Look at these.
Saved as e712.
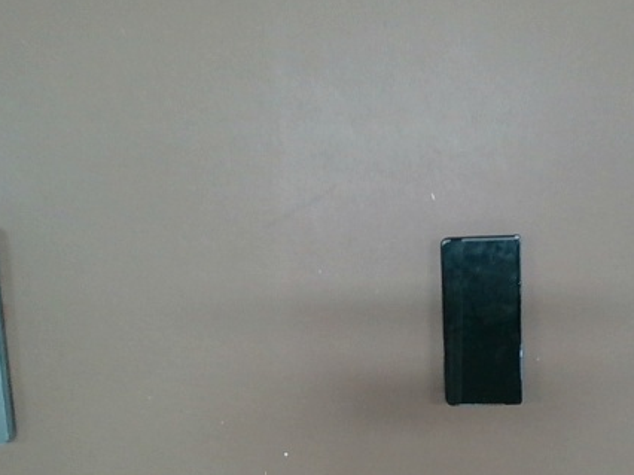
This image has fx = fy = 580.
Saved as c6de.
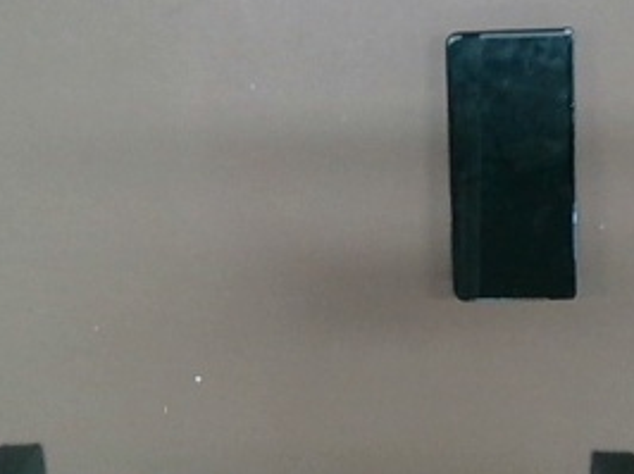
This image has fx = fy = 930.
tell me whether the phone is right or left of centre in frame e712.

right

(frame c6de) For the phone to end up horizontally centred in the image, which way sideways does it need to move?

left

